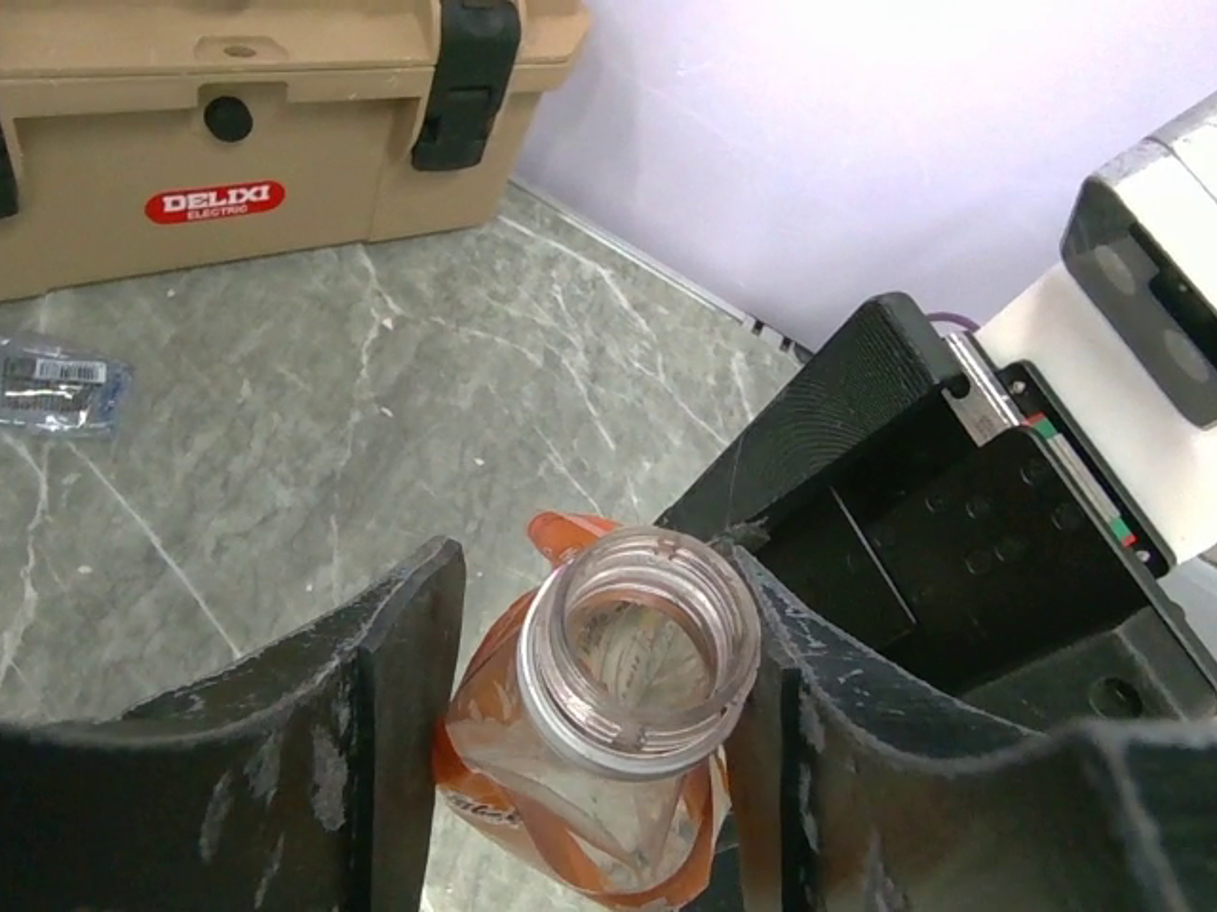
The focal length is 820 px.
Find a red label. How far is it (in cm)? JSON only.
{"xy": [204, 204], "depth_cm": 47.9}
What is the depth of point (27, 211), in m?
0.417
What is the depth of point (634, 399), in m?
0.613
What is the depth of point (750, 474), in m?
0.176
